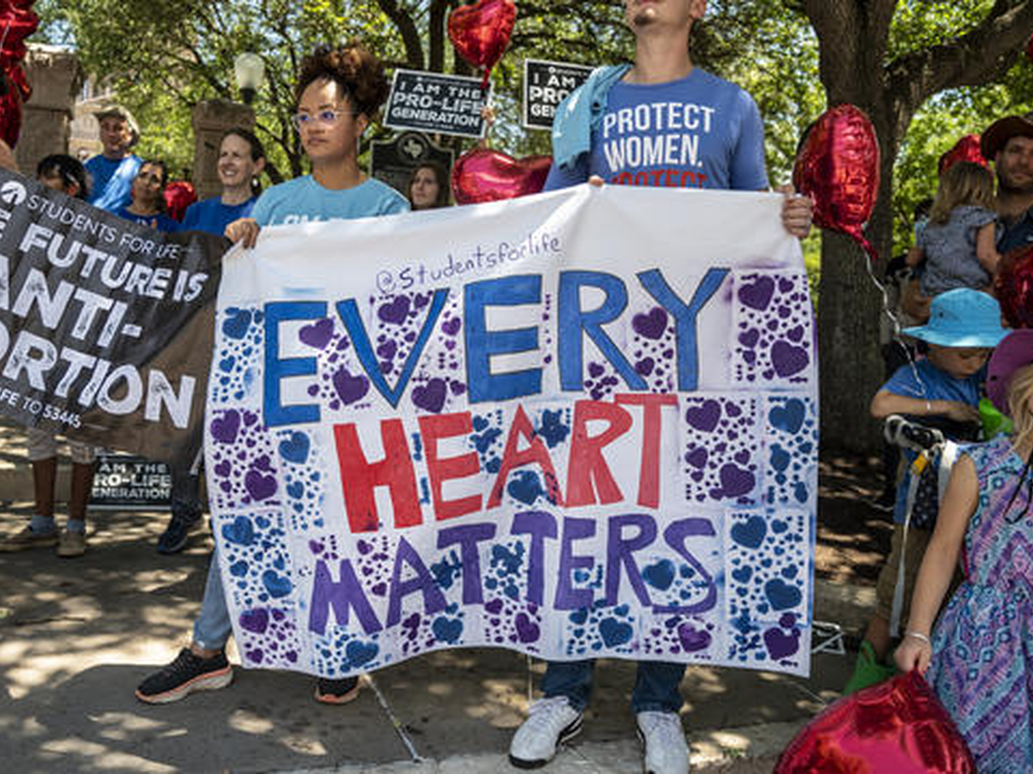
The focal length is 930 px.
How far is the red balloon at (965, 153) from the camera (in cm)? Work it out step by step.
Endpoints: (938, 168), (986, 158)
Physical size ≈ 28.6 cm
Apparent size = √((986 - 938)² + (168 - 158)²) = 49 px
Distance from the camera = focal length × physical size / apparent size = 930 × 28.6 / 49 = 542.8 cm
